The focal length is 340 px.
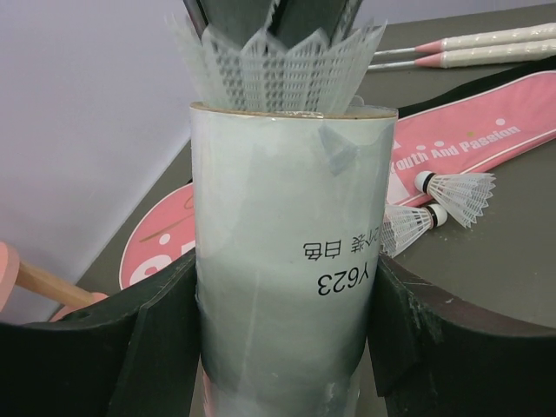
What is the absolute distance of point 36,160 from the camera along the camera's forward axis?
57.6 centimetres

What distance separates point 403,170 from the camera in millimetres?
437

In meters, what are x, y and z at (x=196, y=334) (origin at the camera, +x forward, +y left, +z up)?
(0.121, 0.031, -0.045)

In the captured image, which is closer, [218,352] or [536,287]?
[218,352]

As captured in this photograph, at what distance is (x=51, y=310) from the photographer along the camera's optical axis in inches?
24.35

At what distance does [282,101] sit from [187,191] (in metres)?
0.553

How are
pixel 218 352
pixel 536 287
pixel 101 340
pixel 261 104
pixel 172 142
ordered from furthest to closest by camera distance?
1. pixel 172 142
2. pixel 536 287
3. pixel 218 352
4. pixel 261 104
5. pixel 101 340

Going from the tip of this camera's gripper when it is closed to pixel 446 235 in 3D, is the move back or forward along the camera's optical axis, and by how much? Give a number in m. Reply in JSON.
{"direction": "forward", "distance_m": 0.238}

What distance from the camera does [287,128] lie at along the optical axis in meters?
0.072

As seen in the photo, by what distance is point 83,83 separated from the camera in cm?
60.8

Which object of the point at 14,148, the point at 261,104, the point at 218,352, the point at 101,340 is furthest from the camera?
the point at 14,148

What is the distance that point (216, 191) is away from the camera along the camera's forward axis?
8.5cm

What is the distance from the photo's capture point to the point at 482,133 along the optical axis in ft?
1.419

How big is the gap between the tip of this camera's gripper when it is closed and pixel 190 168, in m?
0.580

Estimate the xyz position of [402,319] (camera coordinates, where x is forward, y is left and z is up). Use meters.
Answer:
(0.090, -0.032, -0.029)

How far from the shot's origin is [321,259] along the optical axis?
85 millimetres

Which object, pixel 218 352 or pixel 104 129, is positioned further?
pixel 104 129

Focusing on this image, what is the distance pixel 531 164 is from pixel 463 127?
3.68 inches

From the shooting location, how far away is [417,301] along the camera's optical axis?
0.276 feet

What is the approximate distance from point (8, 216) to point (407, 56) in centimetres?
73.8

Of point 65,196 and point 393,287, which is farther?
point 65,196

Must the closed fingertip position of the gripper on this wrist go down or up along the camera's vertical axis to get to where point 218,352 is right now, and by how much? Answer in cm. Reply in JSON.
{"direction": "down", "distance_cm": 2.5}

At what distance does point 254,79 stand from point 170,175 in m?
0.662

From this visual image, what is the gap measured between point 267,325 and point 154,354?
0.029 metres

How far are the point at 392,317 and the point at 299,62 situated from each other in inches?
2.94

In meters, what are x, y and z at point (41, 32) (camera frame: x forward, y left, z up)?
(0.545, 0.392, 0.287)

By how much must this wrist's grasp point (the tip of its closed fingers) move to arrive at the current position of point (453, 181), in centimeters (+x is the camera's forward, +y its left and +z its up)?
(22.6, -18.9, 5.0)
